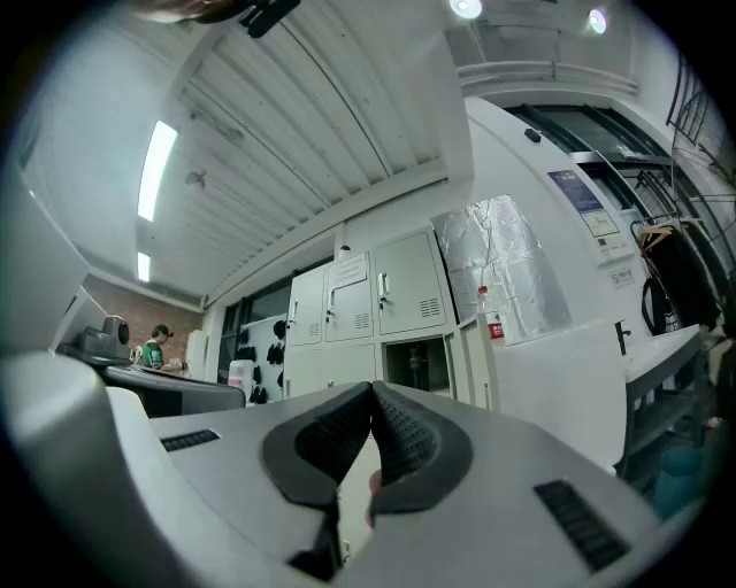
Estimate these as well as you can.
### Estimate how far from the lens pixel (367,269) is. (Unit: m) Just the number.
0.86

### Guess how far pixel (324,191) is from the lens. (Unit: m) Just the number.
1.70

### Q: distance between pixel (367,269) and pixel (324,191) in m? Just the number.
1.40

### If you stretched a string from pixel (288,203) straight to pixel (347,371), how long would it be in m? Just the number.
1.94

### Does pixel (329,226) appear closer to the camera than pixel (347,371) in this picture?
no

